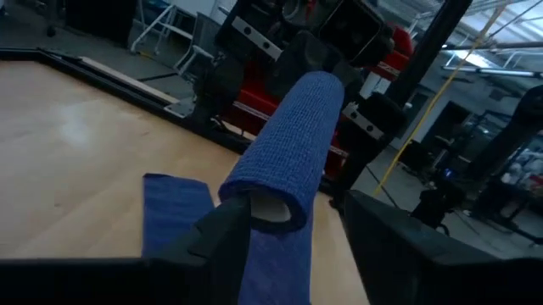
Question: Estimate depth: the tube located at x=293, y=145.
Answer: approximately 12.7 cm

Question: Find the distance between the point at x=530, y=179 and the camera.
Answer: approximately 388.4 cm

Question: As seen in the photo, which lies farther from the camera: the point at x=339, y=198 or the point at x=457, y=248?
Answer: the point at x=339, y=198

